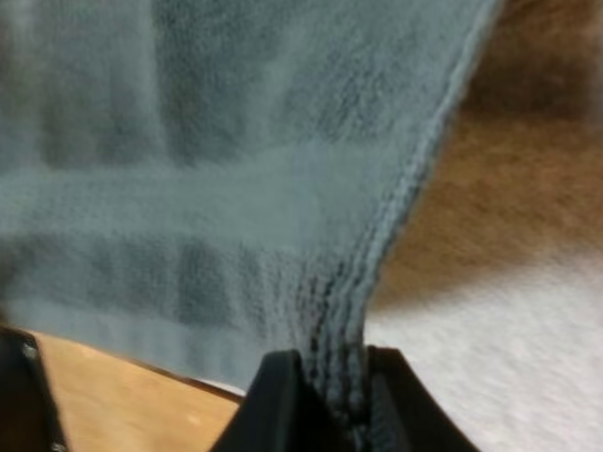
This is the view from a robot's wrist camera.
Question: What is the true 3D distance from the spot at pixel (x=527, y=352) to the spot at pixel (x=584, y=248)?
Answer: roughly 0.039 m

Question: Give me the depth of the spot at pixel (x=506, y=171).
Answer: roughly 0.183 m

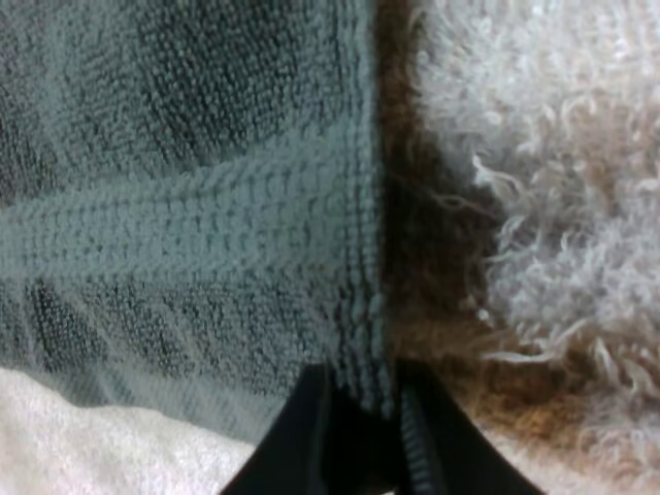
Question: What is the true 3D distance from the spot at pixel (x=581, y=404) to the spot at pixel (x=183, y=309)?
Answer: roughly 0.088 m

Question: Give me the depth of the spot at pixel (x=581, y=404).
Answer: roughly 0.110 m

